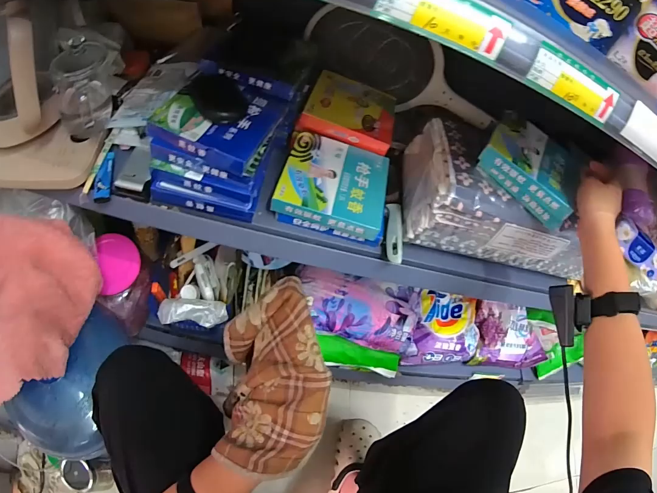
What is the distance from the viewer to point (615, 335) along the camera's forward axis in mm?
283

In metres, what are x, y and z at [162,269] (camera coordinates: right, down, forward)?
(-0.327, 0.045, 0.684)

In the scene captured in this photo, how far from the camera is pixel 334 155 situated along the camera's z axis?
1.675 feet

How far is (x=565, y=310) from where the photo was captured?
0.336m

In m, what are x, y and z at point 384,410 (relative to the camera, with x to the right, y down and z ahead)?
(0.127, 0.410, 0.872)

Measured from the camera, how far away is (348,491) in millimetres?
691

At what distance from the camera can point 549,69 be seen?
221 millimetres

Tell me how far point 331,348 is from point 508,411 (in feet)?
1.183

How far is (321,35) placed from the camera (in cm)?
56.6

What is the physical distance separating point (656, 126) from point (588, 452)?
0.330m

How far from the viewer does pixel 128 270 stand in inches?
22.52

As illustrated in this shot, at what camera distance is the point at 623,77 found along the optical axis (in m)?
0.237

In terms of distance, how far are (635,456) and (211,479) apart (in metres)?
0.397

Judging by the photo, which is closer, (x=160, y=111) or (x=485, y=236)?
(x=160, y=111)

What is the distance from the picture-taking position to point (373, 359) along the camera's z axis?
2.333ft

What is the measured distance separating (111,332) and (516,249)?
0.623 m

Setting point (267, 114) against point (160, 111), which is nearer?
point (160, 111)

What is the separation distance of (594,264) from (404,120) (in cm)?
45.3

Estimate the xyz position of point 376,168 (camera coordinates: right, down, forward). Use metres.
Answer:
(0.066, -0.108, 0.513)

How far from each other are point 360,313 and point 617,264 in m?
0.446
